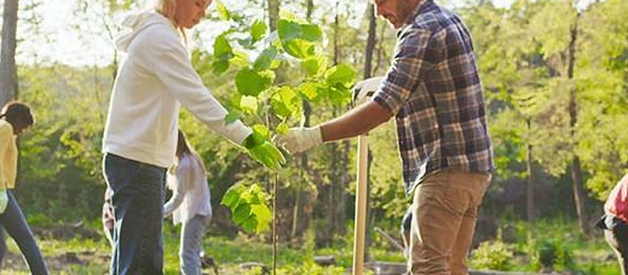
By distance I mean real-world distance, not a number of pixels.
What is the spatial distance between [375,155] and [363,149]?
48.9ft

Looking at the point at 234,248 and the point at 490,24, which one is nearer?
the point at 234,248

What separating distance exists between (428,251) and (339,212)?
17262 millimetres

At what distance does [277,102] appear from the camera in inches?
160

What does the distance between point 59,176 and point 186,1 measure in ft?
86.1

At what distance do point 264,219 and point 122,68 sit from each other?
0.87m

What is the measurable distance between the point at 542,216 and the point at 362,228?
29.5 meters

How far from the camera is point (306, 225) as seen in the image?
2016 cm

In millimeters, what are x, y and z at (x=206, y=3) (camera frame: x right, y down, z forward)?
(-443, -553, 4035)

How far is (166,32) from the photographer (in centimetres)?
390

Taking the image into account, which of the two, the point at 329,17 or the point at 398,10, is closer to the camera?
the point at 398,10

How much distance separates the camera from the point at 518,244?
20.5m

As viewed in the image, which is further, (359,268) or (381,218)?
(381,218)

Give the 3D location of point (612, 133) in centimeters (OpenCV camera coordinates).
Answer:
(700, -9, 2241)

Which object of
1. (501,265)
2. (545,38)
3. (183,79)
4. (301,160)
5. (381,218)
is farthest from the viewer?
(381,218)

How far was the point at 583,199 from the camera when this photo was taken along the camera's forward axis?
78.4ft

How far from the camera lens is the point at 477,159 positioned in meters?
3.99

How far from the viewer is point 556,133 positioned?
2258 cm

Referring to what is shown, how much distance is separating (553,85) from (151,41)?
1929 centimetres

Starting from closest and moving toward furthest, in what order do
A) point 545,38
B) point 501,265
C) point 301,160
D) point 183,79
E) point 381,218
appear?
1. point 183,79
2. point 501,265
3. point 301,160
4. point 545,38
5. point 381,218

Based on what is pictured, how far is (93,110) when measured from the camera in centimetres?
2260

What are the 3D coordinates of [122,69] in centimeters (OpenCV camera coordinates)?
(-79, -28, 404)

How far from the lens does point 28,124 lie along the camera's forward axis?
7.73 metres
